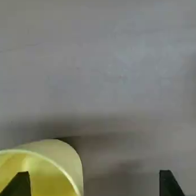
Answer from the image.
L/R offset to the yellow IKEA cup at <51, 190> from the tips? Answer: left by 0.044 m
Find how much the yellow IKEA cup at <51, 190> is above or below the end effector axis, per the wrist camera. Answer: down by 0.036 m
how far ahead along the gripper direction is the yellow IKEA cup at <51, 190> Answer: ~0.039 m
